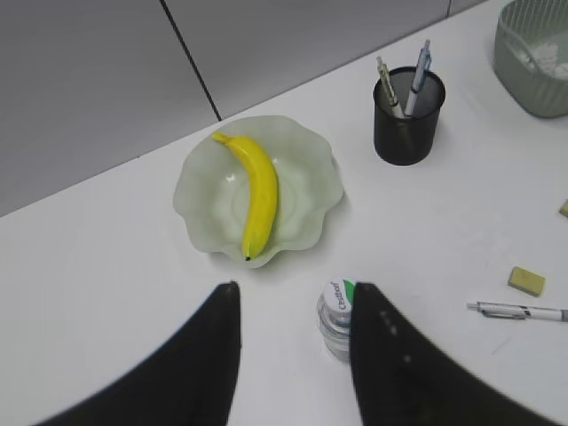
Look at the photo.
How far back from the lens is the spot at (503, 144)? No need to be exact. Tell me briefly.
The scene depth at the spot at (503, 144) is 58 cm.
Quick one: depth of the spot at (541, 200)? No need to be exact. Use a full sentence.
The estimated depth of the spot at (541, 200) from the camera is 54 cm.
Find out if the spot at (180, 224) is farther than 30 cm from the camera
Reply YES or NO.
YES.
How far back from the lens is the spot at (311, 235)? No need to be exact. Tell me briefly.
The depth of the spot at (311, 235) is 52 cm.
